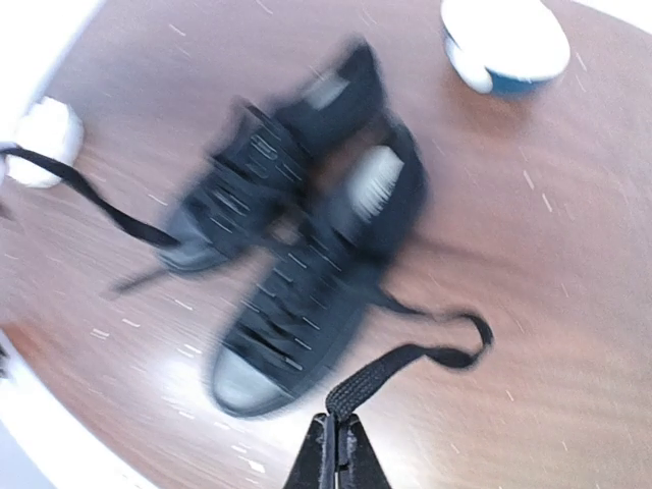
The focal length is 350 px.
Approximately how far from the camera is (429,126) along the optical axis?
0.29 m

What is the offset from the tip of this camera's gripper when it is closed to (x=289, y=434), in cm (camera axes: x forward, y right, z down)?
(16.6, -3.6, 10.6)

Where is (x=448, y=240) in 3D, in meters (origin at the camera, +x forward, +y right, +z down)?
(0.268, 0.095, -0.001)

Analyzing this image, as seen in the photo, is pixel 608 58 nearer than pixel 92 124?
Yes

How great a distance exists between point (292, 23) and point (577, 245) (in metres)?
0.39

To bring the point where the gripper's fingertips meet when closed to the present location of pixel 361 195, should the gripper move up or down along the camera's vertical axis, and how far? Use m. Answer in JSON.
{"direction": "up", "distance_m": 0.086}

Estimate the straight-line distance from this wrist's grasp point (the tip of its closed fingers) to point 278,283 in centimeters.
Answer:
15.2

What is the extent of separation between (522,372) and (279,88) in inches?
13.82

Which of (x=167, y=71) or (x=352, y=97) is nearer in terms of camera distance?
(x=352, y=97)

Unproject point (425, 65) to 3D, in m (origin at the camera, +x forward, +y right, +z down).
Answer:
(0.309, 0.095, -0.178)

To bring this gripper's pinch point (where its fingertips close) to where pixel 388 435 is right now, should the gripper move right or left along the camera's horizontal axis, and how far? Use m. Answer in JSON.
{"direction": "right", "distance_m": 0.044}

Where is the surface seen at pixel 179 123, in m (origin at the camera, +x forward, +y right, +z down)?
(0.356, -0.174, -0.136)

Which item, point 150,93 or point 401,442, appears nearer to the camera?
point 401,442

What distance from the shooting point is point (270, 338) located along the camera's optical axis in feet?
0.76

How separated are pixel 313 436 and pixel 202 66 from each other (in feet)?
1.41

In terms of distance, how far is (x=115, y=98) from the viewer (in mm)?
403

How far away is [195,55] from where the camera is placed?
0.38 m

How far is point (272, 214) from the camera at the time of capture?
0.27 m

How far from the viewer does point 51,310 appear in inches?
13.60

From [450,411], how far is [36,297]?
52.4 cm

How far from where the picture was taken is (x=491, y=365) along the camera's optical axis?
0.784 ft

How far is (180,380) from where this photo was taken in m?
0.29

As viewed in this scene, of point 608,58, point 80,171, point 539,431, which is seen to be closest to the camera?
point 539,431

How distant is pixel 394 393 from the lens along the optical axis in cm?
25.0

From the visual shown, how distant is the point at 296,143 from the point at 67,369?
384 millimetres

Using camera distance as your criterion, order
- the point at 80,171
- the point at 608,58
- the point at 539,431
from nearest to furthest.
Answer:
the point at 539,431
the point at 608,58
the point at 80,171

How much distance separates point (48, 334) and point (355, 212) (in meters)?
0.43
